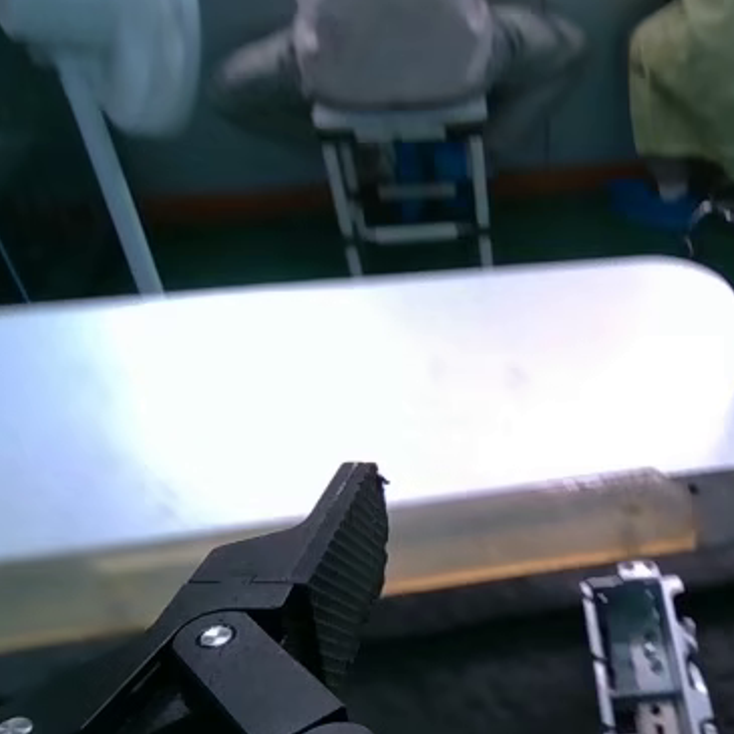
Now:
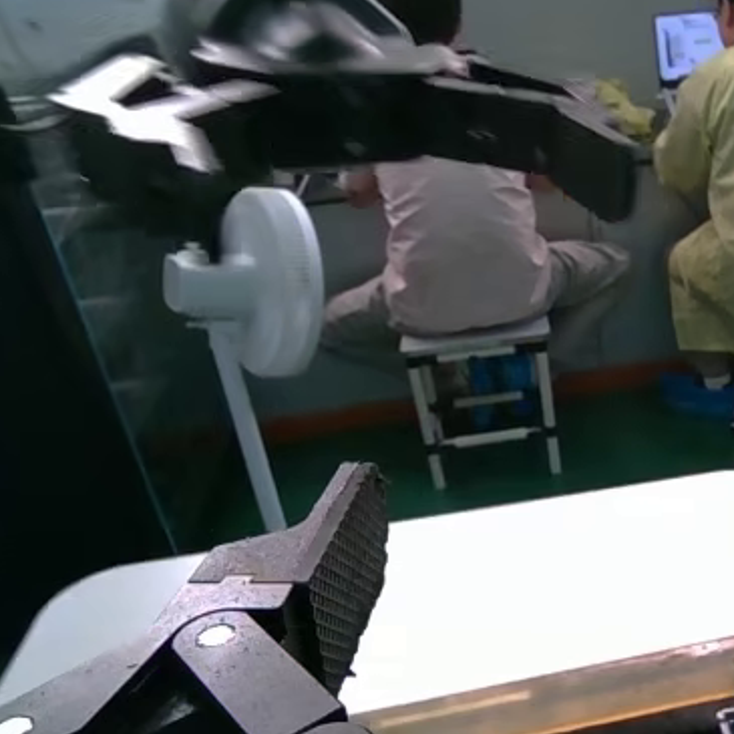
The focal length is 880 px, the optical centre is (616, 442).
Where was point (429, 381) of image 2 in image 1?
[347, 163]
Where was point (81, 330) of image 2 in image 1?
out of view
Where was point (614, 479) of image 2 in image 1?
hidden
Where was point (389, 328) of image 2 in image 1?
[300, 96]
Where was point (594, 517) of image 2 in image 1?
[469, 305]
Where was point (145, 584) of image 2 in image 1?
out of view
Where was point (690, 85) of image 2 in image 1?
out of view
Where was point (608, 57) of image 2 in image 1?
out of view
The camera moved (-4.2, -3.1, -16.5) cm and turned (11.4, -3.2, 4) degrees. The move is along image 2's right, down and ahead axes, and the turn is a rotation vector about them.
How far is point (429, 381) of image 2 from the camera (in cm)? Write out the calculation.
Match in image 1: (347, 163)
Lens distortion: small
With the camera's turn undone = (347, 163) rotated by (-11.4, 3.2, -4) degrees = (398, 366)
Shift in x = 398 - 429 = -31 px
Pixels from centre = 398 - 616 = -218 px
Depth = (focal length × move right - pixels from centre × move ahead) / shift = (880 × (-4.2) - (-218) × (-16.5)) / (-31) = (-3696 - 3597) / (-31) = -7293 / (-31) = 235.3 cm
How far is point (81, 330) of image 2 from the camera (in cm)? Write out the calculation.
Match in image 1: out of view, so can't triangulate
Depth ≈ 154.9 cm
